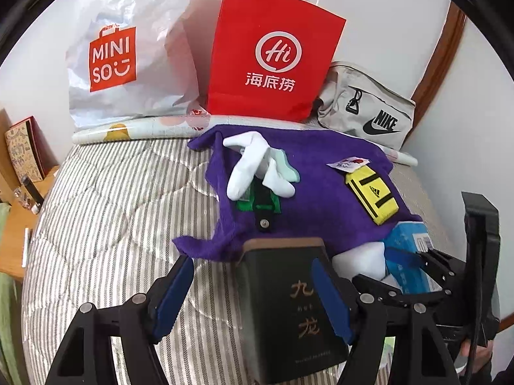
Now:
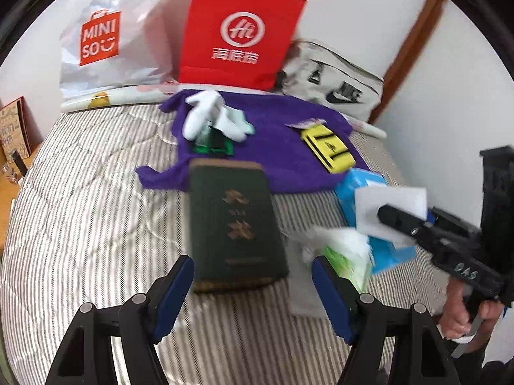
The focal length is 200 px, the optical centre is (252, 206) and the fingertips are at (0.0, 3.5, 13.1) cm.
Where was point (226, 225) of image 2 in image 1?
[296, 326]
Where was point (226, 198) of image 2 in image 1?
[293, 294]
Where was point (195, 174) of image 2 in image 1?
[254, 258]
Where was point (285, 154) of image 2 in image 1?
[331, 204]
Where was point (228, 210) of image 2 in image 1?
[296, 307]
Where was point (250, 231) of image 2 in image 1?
[316, 325]
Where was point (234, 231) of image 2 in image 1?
[303, 330]
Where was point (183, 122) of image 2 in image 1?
[225, 176]
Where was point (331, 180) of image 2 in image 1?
[378, 234]
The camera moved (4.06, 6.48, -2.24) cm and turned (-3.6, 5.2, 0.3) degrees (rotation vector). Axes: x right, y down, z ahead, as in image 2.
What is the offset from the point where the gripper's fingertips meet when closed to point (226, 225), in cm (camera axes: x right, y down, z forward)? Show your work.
Match in image 1: (296, 326)
Lens distortion: too large to triangulate
Estimated depth ~ 15.8 cm
Right of the camera = (x - centre x) * depth / focal length = (226 - 252) * 15.8 / 200 = -2.1 cm
Down from the camera = (y - centre y) * depth / focal length = (225 - 206) * 15.8 / 200 = 1.5 cm
From the fingertips = (right, down, depth) - fingertips = (-2.1, 1.5, 15.8) - (0.0, 3.5, 13.1) = (-2.1, -2.0, 2.7) cm
If I closed now, would that point be between the fingertips? no
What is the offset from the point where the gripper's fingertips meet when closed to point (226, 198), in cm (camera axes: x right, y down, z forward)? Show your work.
Match in image 1: (293, 294)
Lens distortion: too large to triangulate
Estimated depth ~ 17.2 cm
Right of the camera = (x - centre x) * depth / focal length = (226 - 252) * 17.2 / 200 = -2.2 cm
Down from the camera = (y - centre y) * depth / focal length = (198 - 206) * 17.2 / 200 = -0.7 cm
From the fingertips = (right, down, depth) - fingertips = (-2.2, -0.7, 17.2) - (0.0, 3.5, 13.1) = (-2.2, -4.2, 4.1) cm
If I closed now, would that point be between the fingertips? no
